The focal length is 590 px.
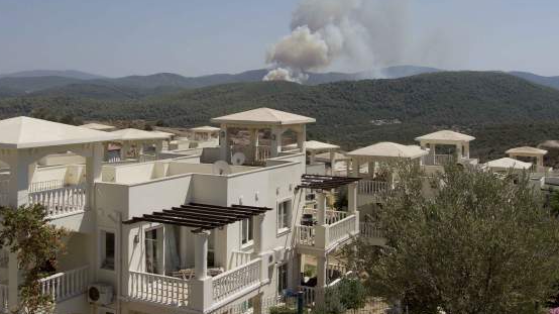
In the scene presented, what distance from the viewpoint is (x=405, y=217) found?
1204 cm

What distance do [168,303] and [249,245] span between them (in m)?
4.57

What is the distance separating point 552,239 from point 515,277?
4.01 ft

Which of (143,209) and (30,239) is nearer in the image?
(30,239)

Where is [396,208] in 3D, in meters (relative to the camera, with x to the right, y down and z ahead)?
(2.52, 1.11, 12.74)

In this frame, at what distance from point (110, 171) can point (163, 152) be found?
11.1 metres

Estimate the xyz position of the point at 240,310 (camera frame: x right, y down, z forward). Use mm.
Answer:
(-1068, 4235, 16509)

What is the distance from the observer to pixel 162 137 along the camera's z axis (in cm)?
2960

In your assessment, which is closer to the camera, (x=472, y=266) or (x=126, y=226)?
(x=472, y=266)

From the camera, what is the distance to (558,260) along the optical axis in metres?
10.1

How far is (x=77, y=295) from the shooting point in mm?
14054

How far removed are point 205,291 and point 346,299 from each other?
772 cm

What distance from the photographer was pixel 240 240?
1739 centimetres

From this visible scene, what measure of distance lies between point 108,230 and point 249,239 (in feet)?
16.8

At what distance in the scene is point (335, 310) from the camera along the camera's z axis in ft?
62.1

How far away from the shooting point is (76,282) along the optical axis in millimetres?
14060

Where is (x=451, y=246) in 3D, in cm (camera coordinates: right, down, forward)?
(275, 143, 941)

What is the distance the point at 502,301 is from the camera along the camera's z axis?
931 cm

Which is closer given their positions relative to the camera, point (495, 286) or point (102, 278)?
point (495, 286)

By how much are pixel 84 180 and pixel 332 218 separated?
10167 mm

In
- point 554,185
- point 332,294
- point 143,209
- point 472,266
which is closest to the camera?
point 472,266

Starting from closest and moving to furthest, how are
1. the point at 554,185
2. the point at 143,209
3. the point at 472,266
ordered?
1. the point at 472,266
2. the point at 143,209
3. the point at 554,185

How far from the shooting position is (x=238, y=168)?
20172 millimetres
